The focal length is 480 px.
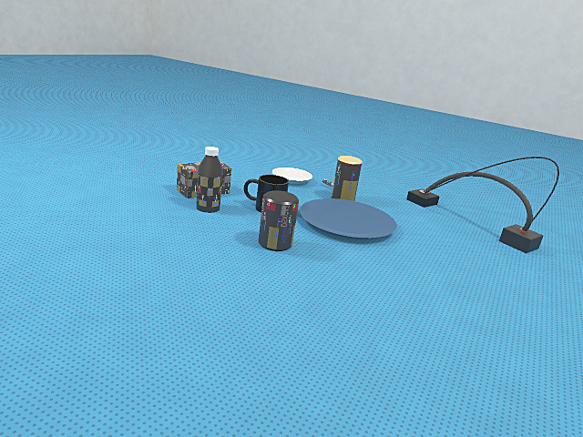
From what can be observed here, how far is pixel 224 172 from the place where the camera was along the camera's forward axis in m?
1.233

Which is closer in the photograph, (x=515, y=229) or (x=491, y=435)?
(x=491, y=435)

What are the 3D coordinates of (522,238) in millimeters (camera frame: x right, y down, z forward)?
(557, 47, 1152)

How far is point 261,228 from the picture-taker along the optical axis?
0.988 m

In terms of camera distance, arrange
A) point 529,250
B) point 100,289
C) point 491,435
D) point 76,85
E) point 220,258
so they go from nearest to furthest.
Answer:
point 491,435
point 100,289
point 220,258
point 529,250
point 76,85

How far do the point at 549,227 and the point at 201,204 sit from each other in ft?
3.185

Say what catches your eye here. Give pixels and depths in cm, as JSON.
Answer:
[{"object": "can", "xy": [346, 177], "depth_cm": 127.0}, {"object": "plate", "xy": [348, 218], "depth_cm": 120.6}, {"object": "bowl", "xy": [293, 175], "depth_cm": 147.0}]

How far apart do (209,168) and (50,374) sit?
594 millimetres

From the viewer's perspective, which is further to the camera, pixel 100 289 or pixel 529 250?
pixel 529 250

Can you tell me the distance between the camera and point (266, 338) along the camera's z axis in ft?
2.365

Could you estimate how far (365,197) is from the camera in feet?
4.547

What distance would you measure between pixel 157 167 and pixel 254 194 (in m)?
0.323

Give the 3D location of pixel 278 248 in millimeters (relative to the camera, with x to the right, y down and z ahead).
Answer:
(-27, 61, 985)

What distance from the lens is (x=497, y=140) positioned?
2.501 metres

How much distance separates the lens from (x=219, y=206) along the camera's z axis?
3.760 feet

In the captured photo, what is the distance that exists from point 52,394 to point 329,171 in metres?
1.149

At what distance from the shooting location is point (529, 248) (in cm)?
115.0

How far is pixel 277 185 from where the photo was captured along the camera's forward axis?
114.1 cm
